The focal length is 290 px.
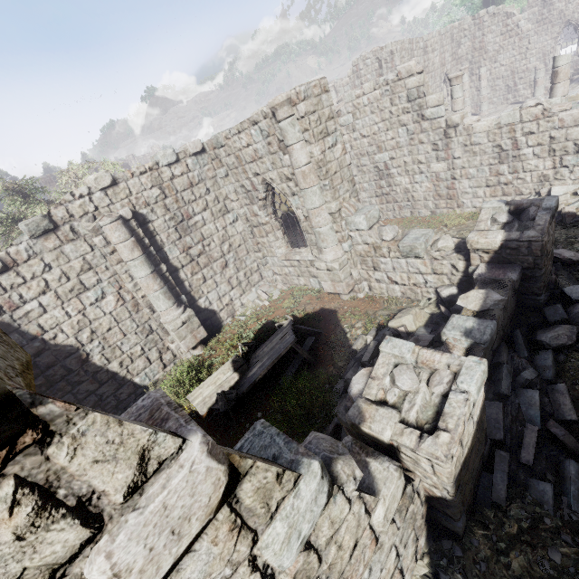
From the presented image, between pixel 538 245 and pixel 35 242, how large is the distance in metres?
12.1

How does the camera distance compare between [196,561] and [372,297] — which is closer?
[196,561]

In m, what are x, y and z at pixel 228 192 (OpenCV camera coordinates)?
(-2.44, -3.89, 11.57)

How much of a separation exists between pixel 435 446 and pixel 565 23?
135 feet

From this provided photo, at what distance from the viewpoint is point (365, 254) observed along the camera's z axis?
30.2 feet

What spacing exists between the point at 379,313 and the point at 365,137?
9.35m

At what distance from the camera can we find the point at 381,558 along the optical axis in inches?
124

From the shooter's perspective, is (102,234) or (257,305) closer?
(102,234)

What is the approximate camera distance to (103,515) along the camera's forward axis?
44.9 inches

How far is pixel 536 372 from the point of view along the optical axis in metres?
5.40

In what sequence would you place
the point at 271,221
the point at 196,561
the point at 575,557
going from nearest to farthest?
1. the point at 196,561
2. the point at 575,557
3. the point at 271,221

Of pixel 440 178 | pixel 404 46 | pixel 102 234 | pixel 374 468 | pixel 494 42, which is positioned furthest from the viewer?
pixel 494 42

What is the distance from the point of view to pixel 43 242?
804cm

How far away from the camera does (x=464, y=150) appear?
37.2ft

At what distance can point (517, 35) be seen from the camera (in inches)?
860

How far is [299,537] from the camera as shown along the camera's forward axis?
2.00 m

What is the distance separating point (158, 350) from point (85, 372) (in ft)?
7.34

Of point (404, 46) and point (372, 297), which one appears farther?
point (404, 46)

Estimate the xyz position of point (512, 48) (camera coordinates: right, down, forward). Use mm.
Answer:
(17248, -18647, 22391)

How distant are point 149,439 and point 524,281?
7.67 metres

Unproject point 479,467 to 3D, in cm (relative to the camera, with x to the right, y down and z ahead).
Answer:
(280, 261, 426)

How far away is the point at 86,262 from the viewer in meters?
8.77

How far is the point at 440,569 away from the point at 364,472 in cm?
220
